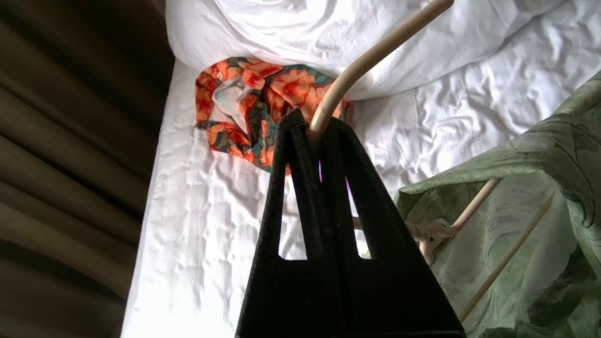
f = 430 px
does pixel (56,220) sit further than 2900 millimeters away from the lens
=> No.
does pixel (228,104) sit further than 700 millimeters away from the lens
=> Yes.
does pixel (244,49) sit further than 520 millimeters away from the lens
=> Yes.
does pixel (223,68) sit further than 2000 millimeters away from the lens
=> No.
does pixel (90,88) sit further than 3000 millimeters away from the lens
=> No.
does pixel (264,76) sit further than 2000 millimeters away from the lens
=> No.
